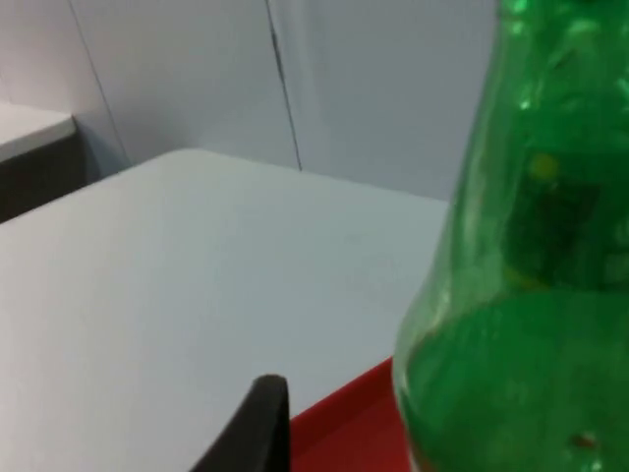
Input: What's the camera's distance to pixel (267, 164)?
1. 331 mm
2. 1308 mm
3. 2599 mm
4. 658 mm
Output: 4. 658 mm
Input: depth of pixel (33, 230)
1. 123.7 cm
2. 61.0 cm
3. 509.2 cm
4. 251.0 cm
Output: 2. 61.0 cm
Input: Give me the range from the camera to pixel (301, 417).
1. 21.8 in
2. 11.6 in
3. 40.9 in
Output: 2. 11.6 in
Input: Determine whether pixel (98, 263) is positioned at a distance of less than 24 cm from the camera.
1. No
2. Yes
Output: 1. No
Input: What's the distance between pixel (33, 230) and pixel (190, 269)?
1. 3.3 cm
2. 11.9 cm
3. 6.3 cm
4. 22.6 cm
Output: 4. 22.6 cm
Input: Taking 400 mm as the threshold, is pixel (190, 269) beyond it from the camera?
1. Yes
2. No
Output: 1. Yes
